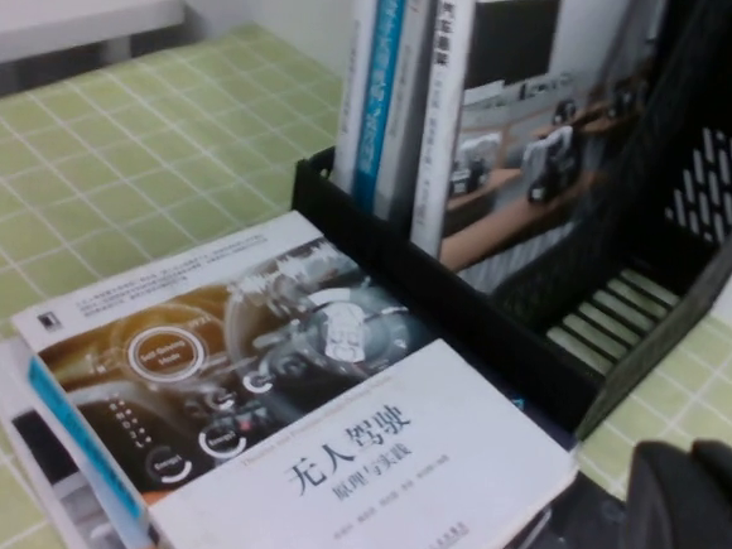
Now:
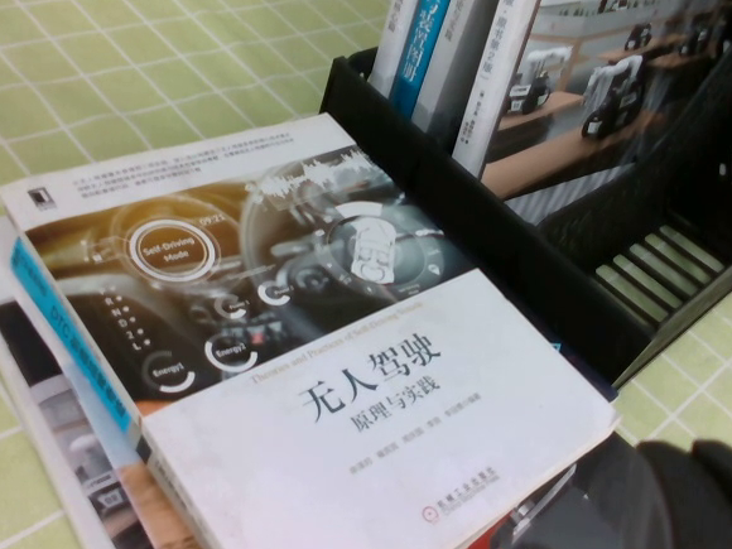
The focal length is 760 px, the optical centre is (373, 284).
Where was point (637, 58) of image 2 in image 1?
[567, 129]
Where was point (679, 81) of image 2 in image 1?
[612, 141]
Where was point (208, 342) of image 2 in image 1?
[202, 433]
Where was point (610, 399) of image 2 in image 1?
[569, 449]
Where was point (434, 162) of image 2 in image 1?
[393, 245]
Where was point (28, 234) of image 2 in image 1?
[40, 354]
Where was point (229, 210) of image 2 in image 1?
[213, 311]
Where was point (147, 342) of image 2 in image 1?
[148, 439]
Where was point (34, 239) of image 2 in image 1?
[46, 358]
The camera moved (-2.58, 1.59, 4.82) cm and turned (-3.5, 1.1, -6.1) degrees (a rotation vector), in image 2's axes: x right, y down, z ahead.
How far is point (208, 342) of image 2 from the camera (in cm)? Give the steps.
Match in image 1: (202, 433)
Lens distortion: small
Without the rotation = (202, 433) rotated by (3.5, -1.1, 6.1) degrees = (176, 366)
Shift in x = 176 - 208 = -32 px
Pixels from centre = 176 - 373 = -197 px
Depth = (focal length * move right - pixels from centre * move ahead) / shift = (760 * (-2.58) - (-197) * 4.82) / (-32) = (-1960.8 - (-949.54)) / (-32) = -1011.26 / (-32) = 31.6 cm
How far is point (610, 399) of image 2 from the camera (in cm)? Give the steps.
Match in image 1: (569, 449)
Lens distortion: small
Without the rotation = (569, 449) rotated by (3.5, -1.1, 6.1) degrees = (535, 419)
Shift in x = 535 - 610 = -75 px
Pixels from centre = 535 - 373 = 162 px
Depth = (focal length * move right - pixels from centre * move ahead) / shift = (760 * (-2.58) - 162 * 4.82) / (-75) = (-1960.8 - 780.84) / (-75) = -2741.64 / (-75) = 36.6 cm
